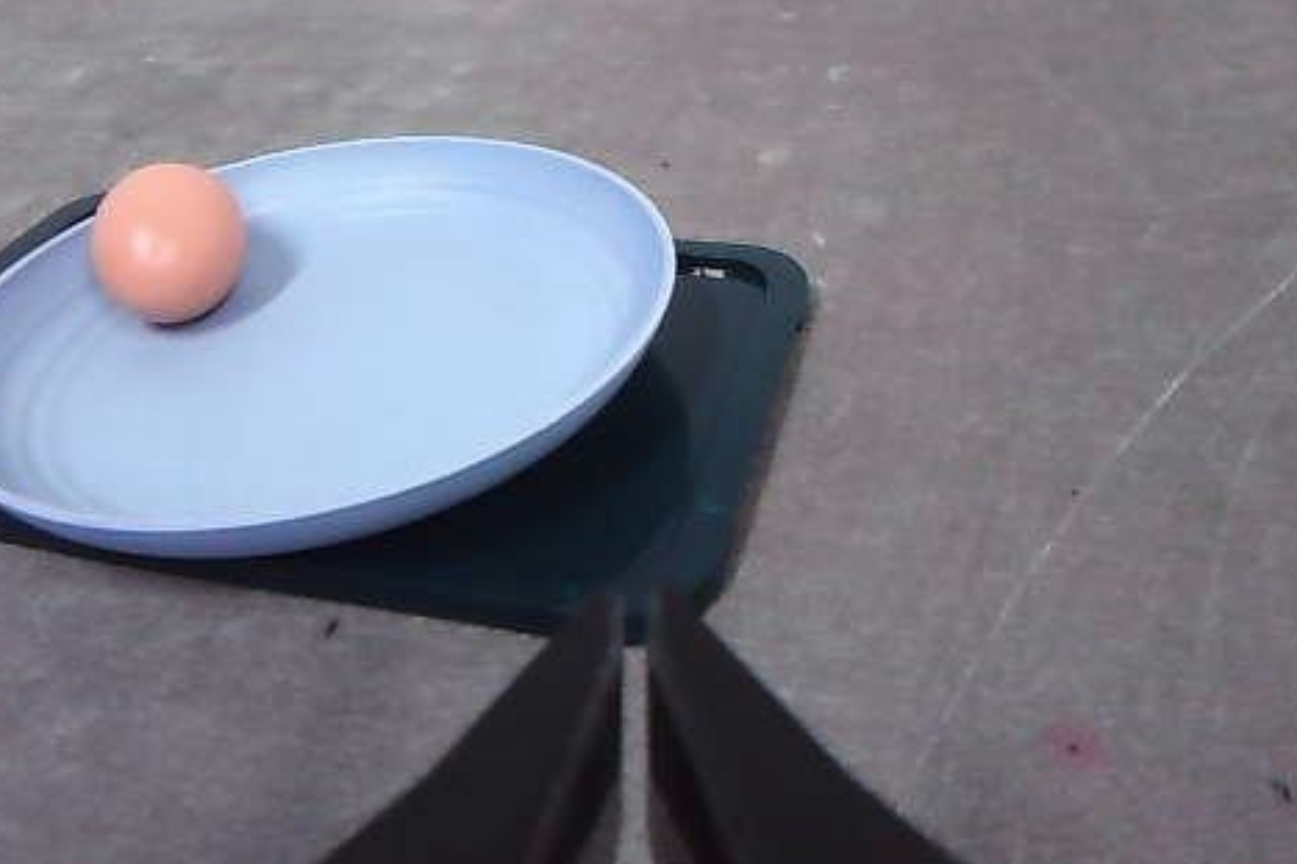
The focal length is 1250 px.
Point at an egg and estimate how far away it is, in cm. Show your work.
Position in the image: (170, 237)
Edges: (134, 312), (204, 170)
Size in the image = sqrt((204 - 134)**2 + (312 - 170)**2) = 158 px
Physical size ~ 4.8 cm
Depth = focal length * physical size / size in the image = 1250 * 4.8 / 158 = 38.0 cm
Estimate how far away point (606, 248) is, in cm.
37.6
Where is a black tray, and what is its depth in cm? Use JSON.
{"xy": [626, 509], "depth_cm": 30.2}
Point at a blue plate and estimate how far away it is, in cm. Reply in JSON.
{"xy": [442, 301], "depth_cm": 37.9}
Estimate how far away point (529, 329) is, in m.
0.361
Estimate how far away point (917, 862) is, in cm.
7.5
